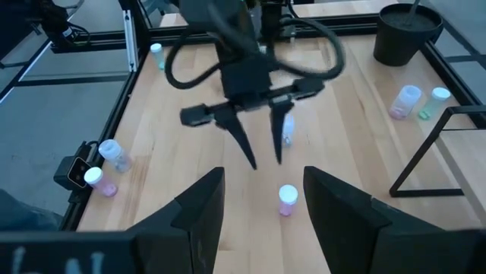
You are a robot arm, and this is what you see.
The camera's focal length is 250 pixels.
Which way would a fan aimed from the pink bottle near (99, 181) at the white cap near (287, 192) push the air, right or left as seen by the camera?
Right.

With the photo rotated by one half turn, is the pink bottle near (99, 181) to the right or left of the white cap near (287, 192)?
Right.

